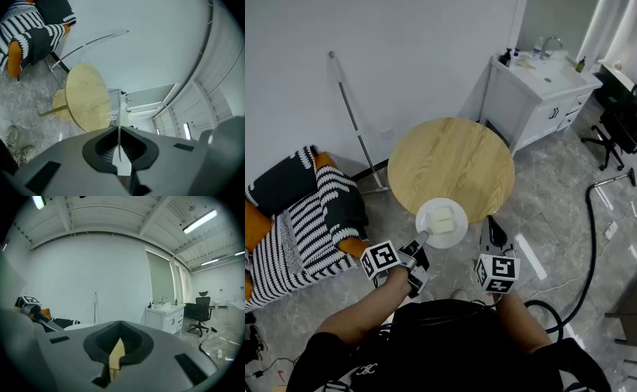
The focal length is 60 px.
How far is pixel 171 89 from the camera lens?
6.041 ft

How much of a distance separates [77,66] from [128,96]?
1.657 metres

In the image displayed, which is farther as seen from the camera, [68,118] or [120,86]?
[120,86]

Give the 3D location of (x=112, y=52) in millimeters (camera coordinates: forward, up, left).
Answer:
(692, 607, 125)

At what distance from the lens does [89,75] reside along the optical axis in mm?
415

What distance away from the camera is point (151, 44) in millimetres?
633

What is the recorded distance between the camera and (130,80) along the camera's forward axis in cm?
117.2

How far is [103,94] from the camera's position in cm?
59.4

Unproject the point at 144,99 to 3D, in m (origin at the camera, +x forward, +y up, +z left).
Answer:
(2.182, -0.038, -0.809)

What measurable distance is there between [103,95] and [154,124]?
16.890 feet

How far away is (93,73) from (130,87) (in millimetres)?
964

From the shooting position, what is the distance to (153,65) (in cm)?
92.2

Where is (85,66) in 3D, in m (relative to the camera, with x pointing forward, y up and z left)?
(0.368, 0.229, 0.266)

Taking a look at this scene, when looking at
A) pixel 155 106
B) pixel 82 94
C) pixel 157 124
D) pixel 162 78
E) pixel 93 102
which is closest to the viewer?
pixel 82 94

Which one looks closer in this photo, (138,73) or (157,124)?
(138,73)

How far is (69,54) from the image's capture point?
474 millimetres

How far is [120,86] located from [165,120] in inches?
136.83

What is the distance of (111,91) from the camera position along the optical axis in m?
1.366

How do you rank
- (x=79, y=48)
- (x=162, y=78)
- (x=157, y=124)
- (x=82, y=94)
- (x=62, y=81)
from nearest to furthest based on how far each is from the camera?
(x=82, y=94)
(x=79, y=48)
(x=62, y=81)
(x=162, y=78)
(x=157, y=124)

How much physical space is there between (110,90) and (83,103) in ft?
3.480

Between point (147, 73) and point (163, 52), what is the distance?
1.472ft

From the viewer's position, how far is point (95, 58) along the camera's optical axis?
72.1 cm

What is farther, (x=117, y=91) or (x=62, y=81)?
(x=117, y=91)
